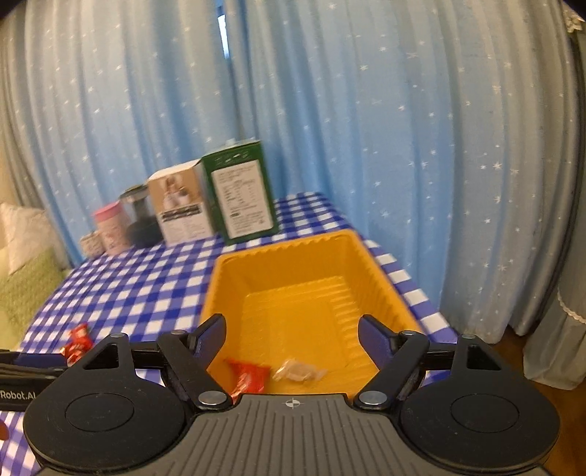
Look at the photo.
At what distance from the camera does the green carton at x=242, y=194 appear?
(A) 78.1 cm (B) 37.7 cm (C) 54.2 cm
C

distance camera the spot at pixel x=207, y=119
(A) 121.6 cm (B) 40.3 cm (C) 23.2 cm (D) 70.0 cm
D

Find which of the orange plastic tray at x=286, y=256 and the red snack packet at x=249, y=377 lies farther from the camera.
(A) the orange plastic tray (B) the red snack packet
A

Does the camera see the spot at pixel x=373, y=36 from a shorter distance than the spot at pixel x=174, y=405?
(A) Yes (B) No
B

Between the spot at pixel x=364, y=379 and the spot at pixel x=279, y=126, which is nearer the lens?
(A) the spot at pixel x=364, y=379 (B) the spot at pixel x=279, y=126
A

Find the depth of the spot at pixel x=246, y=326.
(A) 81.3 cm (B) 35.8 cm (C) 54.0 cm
B

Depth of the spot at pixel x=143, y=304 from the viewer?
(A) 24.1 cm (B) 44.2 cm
B

